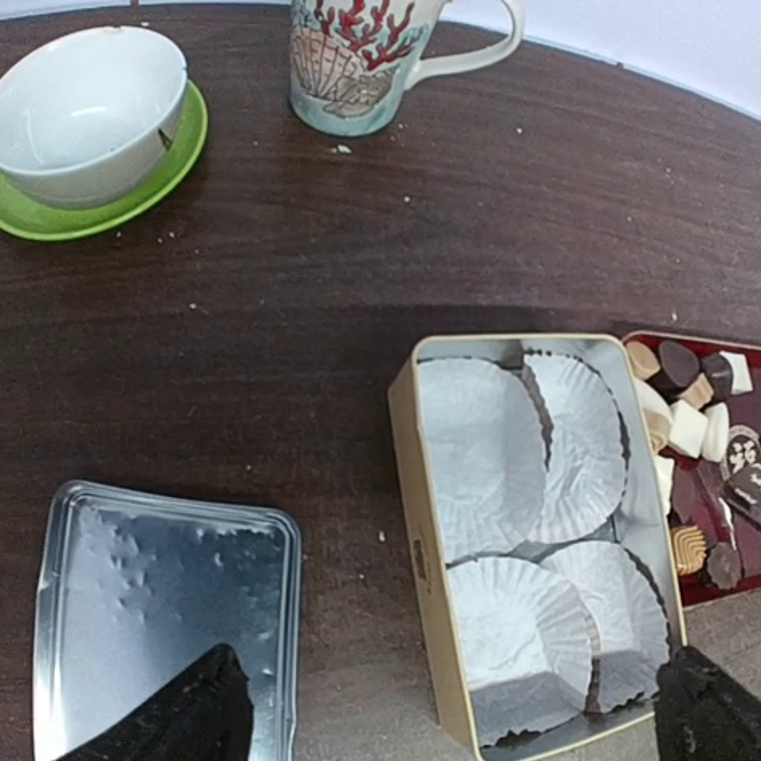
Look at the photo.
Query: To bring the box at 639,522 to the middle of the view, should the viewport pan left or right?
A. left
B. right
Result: B
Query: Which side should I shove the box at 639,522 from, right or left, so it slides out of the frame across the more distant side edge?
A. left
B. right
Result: B
